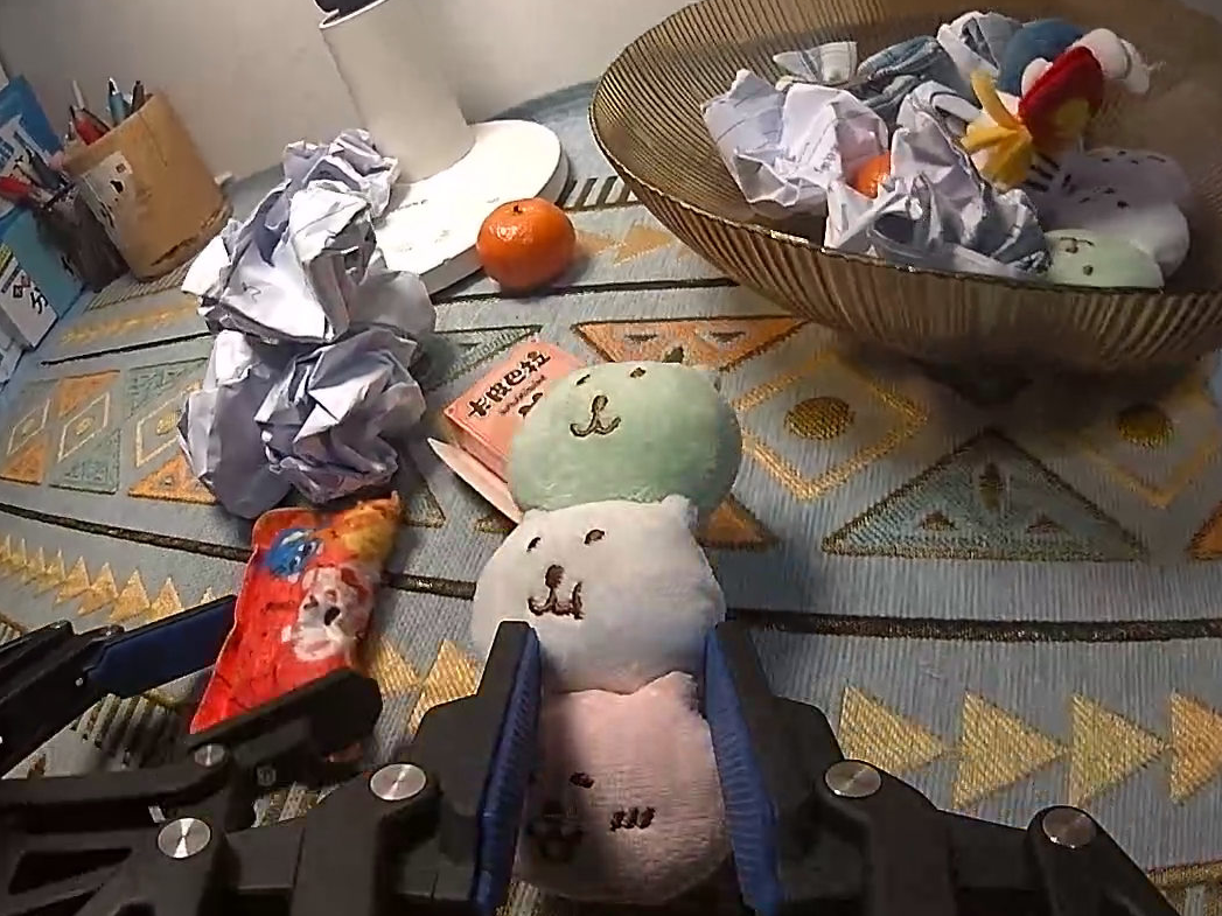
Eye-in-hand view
The pen holder at pixel (148,182) or the small box at pixel (486,419), which one's closer?
Answer:
small box
What's the z-distance of the plush toy at pixel (641,429) from the camera? Use cm. Leave out the unit.
Answer:
13.0
What would a ruler say the plush toy at pixel (641,429) is, lengthwise? Use cm. Leave out the unit.
Answer:
4.3
